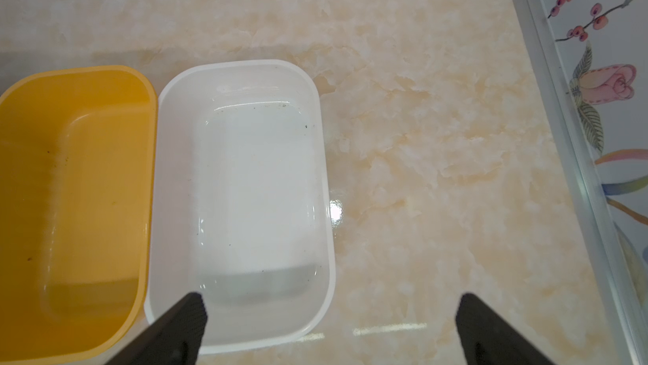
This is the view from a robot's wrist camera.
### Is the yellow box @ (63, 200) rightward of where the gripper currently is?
no

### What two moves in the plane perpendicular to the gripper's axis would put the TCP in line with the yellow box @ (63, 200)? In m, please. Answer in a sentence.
Aligning the claw with the yellow box @ (63, 200) in the tool frame takes 0.30 m left and 0.08 m down.

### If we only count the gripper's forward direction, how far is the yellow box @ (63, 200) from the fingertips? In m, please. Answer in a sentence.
Counting only the direction the gripper points, the yellow box @ (63, 200) is ahead of the jaw tips by 0.18 m.

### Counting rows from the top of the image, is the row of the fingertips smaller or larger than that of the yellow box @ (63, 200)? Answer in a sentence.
The row number is larger for the fingertips.

